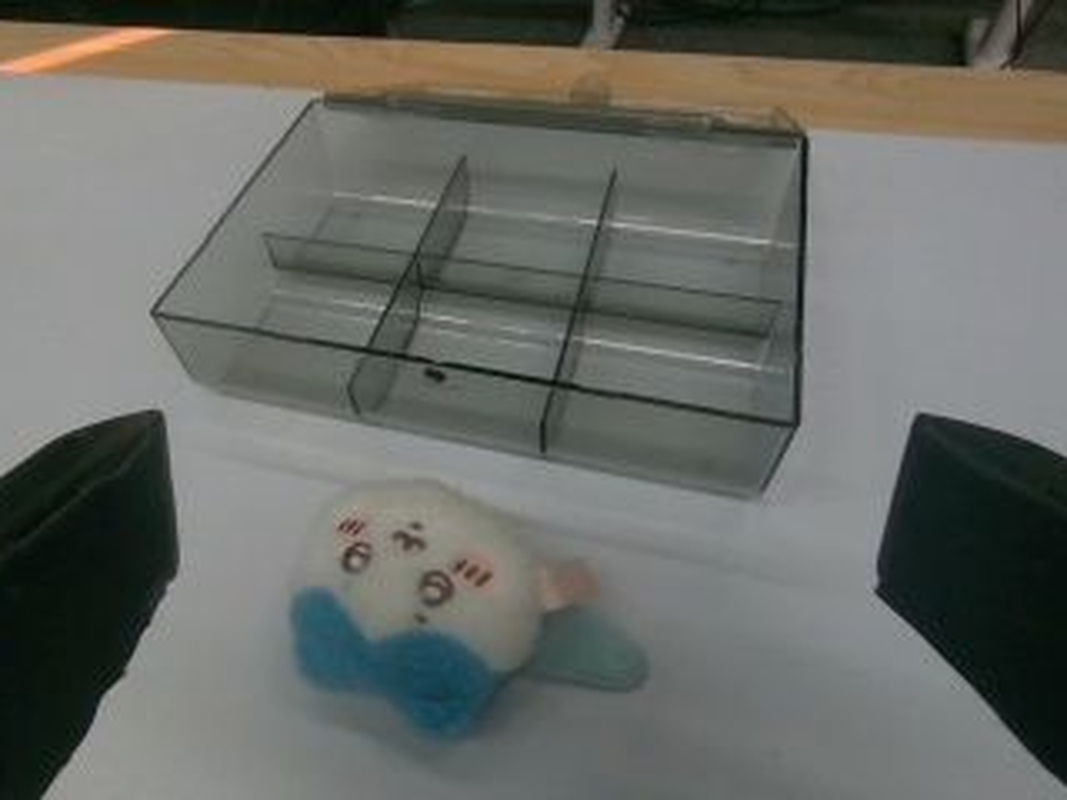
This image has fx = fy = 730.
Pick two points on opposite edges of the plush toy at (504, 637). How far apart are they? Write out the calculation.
Physical size ≈ 8.7 cm
Edge pixels: (305, 553), (624, 688)
Apparent size = √((624 - 305)² + (688 - 553)²) = 346 px
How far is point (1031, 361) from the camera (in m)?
0.23
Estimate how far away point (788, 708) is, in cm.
17.5
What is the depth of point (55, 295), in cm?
29.8
